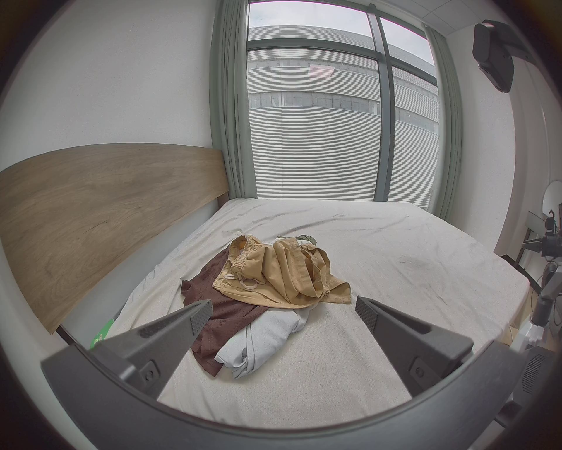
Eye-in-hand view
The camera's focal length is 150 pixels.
* **closer to camera (the point at [184, 255] vs the point at [256, 183]):** point at [184, 255]
* **the point at [207, 132] distance from lens (m):** 1.089
* **the point at [364, 247] distance from the point at [207, 132] (m):** 1.414
* **the point at [395, 206] z-depth (m):** 1.222
